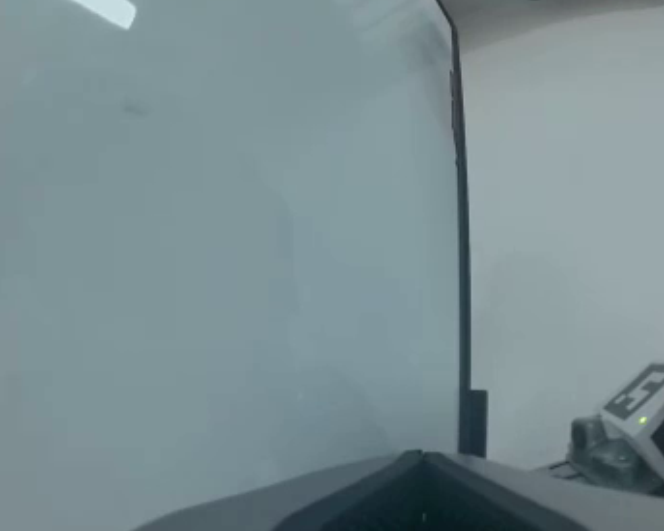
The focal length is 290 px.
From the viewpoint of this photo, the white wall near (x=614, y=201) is 56.2 centimetres away.
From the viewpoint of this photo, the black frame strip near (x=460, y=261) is 26.8 centimetres away.
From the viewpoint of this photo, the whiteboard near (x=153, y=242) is 9.9 centimetres away.
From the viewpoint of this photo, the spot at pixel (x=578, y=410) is 47.2 centimetres away.
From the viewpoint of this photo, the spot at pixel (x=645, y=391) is 9.5 centimetres away.
